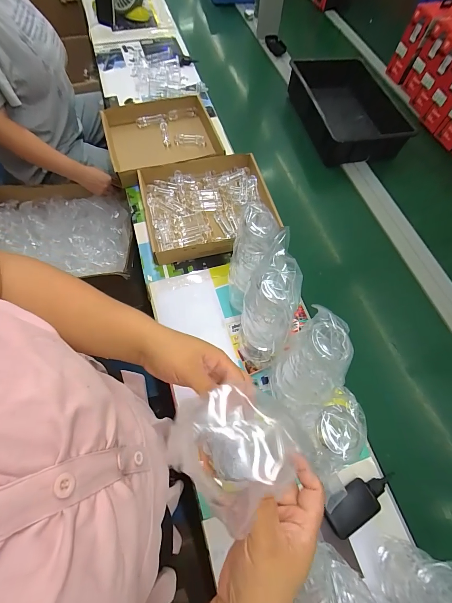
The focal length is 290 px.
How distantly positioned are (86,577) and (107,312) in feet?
0.717

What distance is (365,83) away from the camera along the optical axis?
3.357 ft

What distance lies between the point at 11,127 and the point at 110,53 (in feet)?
1.898

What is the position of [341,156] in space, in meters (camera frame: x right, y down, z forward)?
(0.354, -0.446, 0.907)

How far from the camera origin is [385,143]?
0.864 metres

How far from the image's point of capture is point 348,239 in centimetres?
95.6

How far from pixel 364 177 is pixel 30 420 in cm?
99.7

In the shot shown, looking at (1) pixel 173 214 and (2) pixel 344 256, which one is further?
(2) pixel 344 256

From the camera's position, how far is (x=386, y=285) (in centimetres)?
85.0

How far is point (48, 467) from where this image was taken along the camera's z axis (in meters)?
0.198

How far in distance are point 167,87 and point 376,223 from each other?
79.4 centimetres

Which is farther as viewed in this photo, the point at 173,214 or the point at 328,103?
the point at 328,103

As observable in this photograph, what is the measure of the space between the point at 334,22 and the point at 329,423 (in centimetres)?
174.0

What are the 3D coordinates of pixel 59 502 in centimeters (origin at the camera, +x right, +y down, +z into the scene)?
(-10.9, 13.2, 19.3)

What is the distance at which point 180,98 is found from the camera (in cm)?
93.4

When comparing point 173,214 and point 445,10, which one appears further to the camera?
point 445,10

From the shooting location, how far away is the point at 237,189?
800mm

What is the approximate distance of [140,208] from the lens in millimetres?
776

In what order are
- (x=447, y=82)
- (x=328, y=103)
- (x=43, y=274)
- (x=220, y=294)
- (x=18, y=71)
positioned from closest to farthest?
1. (x=43, y=274)
2. (x=220, y=294)
3. (x=18, y=71)
4. (x=447, y=82)
5. (x=328, y=103)

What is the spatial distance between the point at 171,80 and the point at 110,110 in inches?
9.79

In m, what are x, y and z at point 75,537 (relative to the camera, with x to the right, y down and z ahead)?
(-0.098, 0.154, 0.193)

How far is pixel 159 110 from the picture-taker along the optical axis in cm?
93.7

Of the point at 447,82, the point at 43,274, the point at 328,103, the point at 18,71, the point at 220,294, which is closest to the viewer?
the point at 43,274
